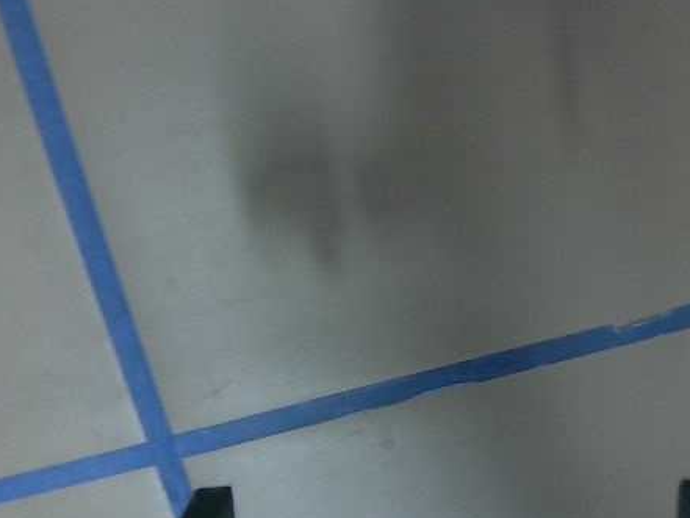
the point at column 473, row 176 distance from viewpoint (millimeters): 259
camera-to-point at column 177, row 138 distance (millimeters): 253
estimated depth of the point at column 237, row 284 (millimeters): 267
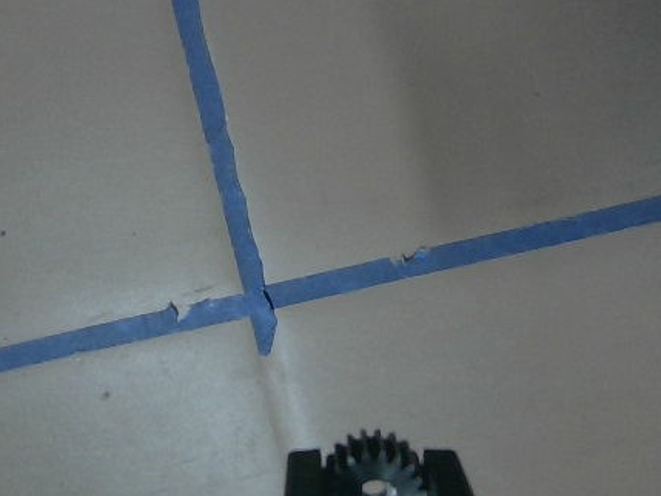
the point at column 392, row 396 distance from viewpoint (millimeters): 294
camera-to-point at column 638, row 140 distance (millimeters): 279
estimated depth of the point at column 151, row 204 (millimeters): 282
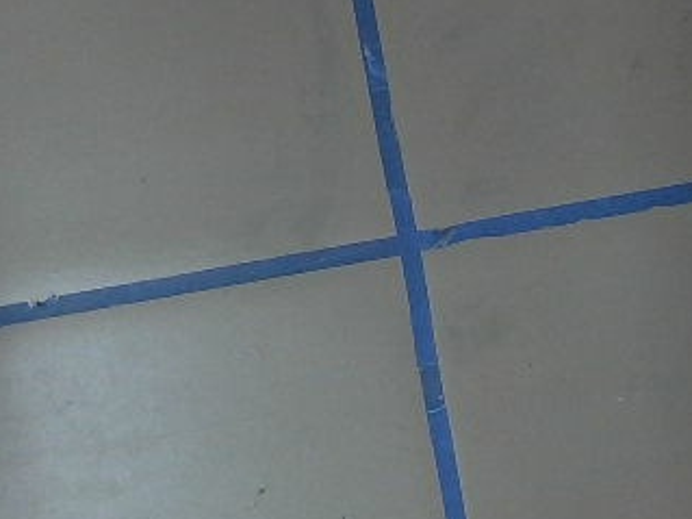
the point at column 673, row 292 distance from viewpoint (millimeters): 496
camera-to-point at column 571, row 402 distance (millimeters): 504
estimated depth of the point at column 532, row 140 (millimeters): 490
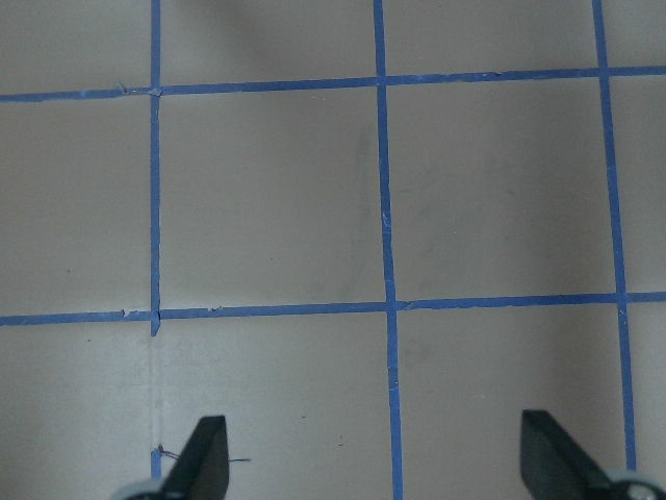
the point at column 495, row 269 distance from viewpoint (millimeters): 504
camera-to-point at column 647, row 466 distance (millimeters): 488
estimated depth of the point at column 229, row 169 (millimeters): 516
